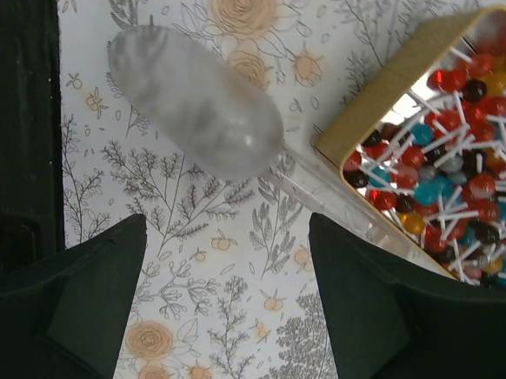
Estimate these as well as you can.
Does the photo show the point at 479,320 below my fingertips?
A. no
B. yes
B
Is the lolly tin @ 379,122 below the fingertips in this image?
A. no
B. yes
A
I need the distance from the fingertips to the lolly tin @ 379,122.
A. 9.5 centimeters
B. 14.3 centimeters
A
